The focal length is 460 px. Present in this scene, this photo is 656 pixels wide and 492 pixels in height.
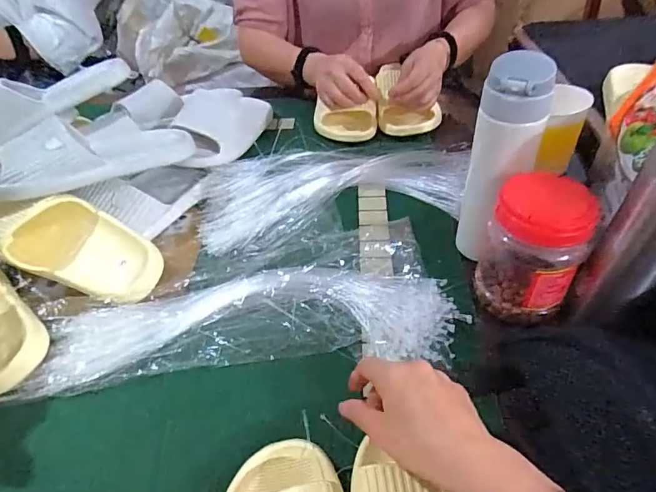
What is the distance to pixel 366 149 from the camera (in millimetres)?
705

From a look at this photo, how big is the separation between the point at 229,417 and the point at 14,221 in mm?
327

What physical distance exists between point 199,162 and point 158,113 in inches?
6.97

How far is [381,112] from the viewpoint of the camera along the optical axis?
76.9 centimetres

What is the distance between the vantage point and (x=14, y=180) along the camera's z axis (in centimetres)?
50.9

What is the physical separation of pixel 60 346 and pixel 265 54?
619mm

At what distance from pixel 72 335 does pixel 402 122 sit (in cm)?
57.8

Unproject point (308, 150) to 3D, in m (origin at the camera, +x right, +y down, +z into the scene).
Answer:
(-0.028, -0.142, 0.681)

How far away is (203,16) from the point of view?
206.3 cm

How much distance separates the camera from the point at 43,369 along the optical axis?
0.445 metres

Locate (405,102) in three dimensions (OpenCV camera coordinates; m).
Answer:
(0.121, -0.226, 0.720)

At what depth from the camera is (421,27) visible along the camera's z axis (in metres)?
0.861

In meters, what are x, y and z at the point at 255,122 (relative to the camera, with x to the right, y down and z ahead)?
(-0.117, -0.202, 0.745)

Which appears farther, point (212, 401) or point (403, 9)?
point (403, 9)

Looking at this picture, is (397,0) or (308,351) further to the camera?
(397,0)

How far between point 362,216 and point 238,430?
320 mm

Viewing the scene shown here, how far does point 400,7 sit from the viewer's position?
83.6 centimetres

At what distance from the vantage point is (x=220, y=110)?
0.676 metres

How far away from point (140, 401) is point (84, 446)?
0.180 feet

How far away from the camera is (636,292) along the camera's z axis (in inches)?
16.76

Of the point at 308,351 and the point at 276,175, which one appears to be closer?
the point at 308,351

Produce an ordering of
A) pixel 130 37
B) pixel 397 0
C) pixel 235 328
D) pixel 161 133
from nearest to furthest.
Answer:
pixel 235 328 → pixel 161 133 → pixel 397 0 → pixel 130 37

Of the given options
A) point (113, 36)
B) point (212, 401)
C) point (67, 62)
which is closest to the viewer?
point (212, 401)
